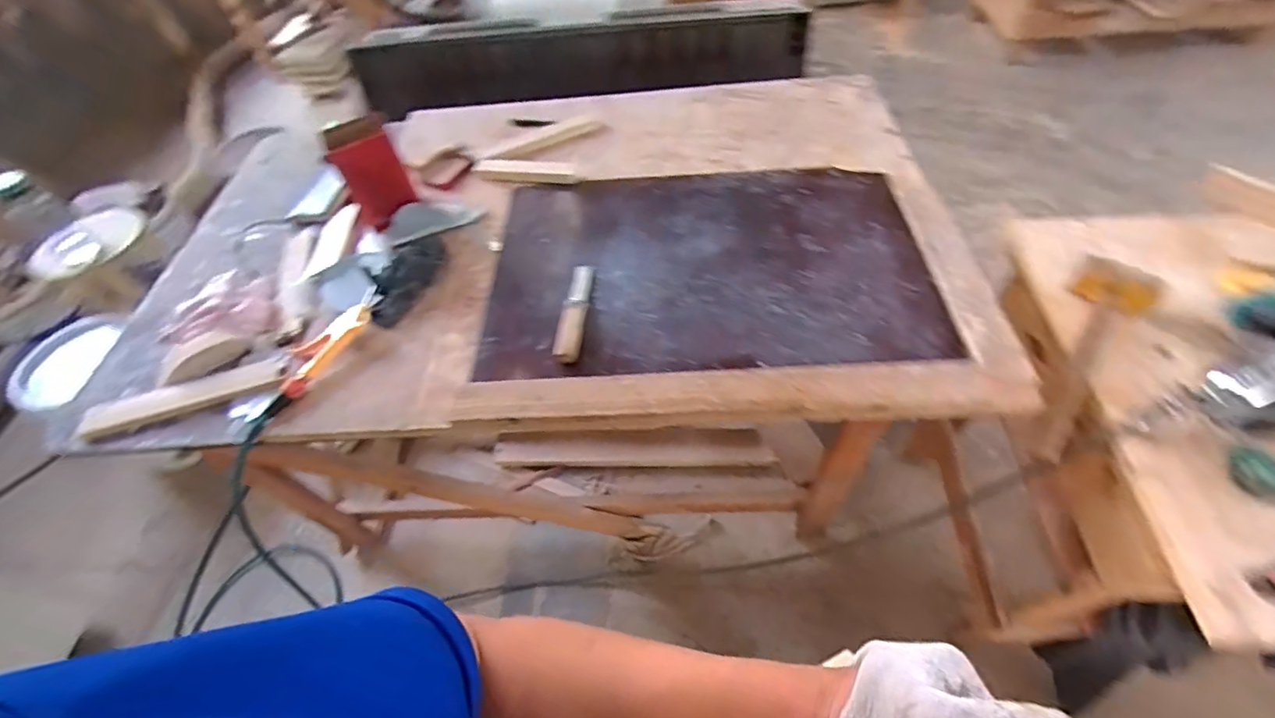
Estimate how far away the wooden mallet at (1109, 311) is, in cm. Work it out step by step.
Edges: (1149, 272), (1032, 455)
Real span ≈ 29.7 cm
Apparent span = √((1149 − 1032)² + (455 − 272)²) = 217 px
Focal length ≈ 540 px
Depth = focal length × real span ÷ apparent span = 540 × 29.7 ÷ 217 = 73.9 cm
